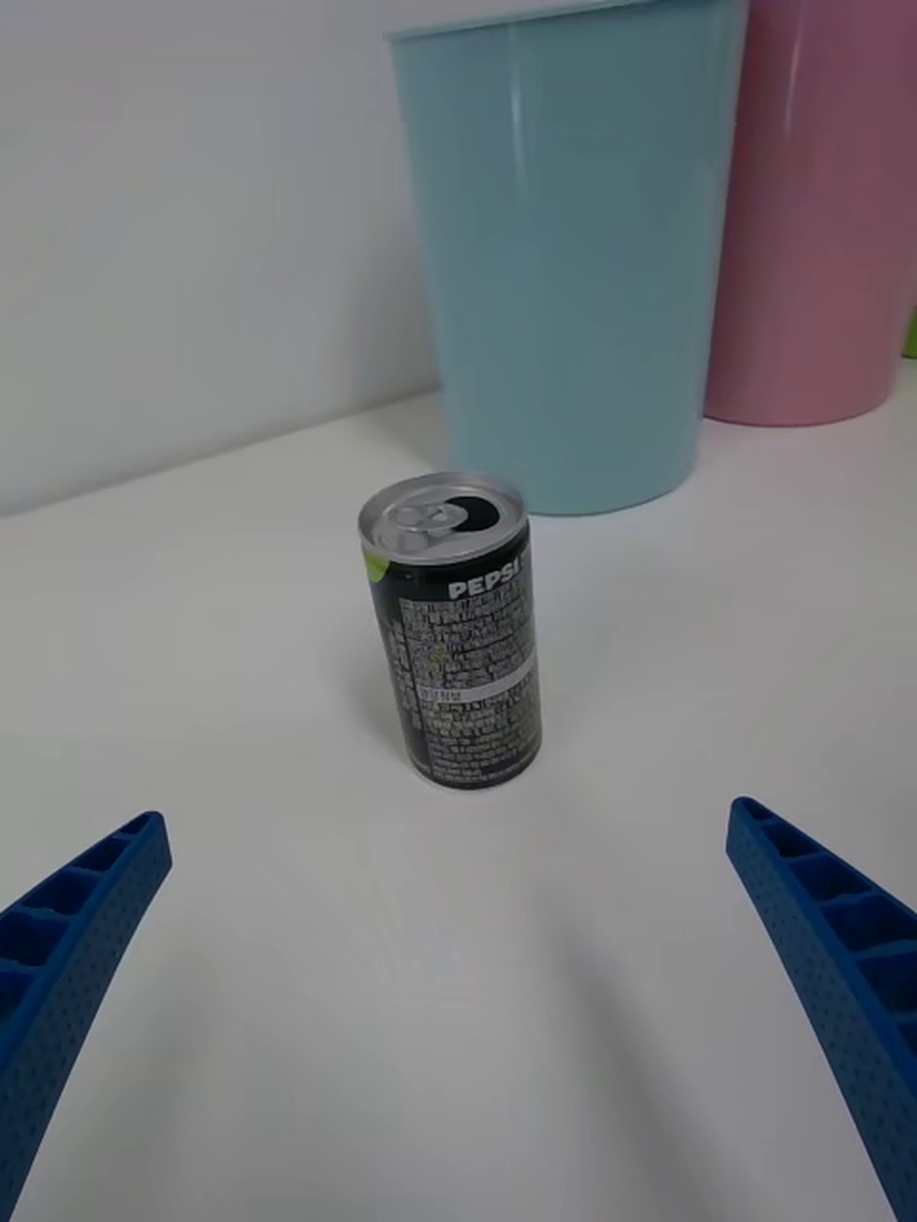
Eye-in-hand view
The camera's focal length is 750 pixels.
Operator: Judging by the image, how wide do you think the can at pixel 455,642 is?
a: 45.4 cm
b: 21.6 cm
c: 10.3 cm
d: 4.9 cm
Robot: d
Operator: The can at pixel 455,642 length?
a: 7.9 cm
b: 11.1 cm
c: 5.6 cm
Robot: b
